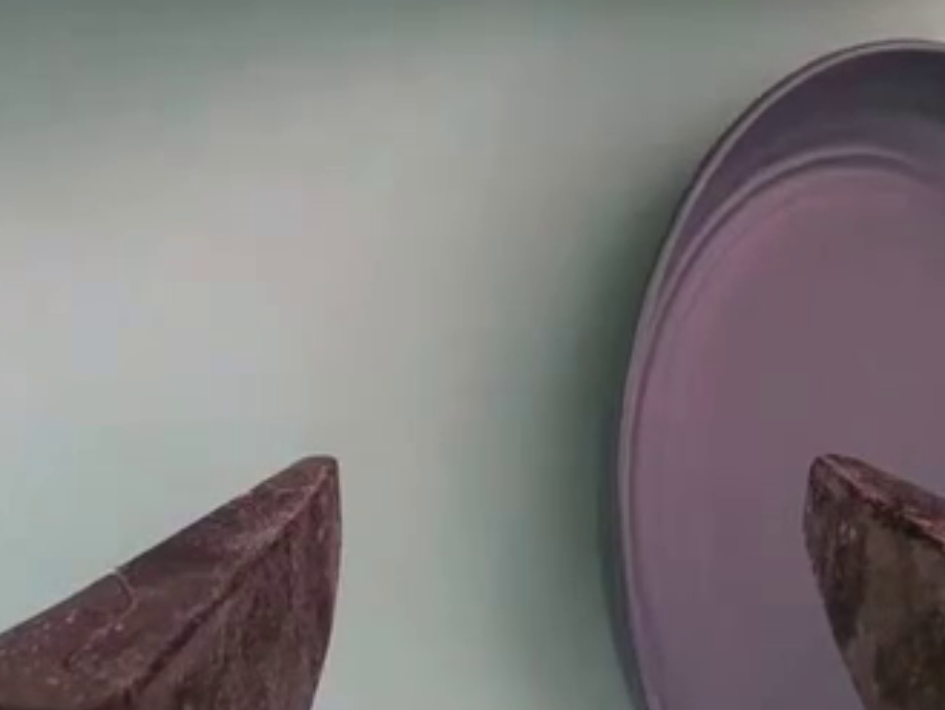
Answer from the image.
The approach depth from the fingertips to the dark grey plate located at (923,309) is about 11.4 centimeters.
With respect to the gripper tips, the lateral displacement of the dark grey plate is 9.2 centimeters right.
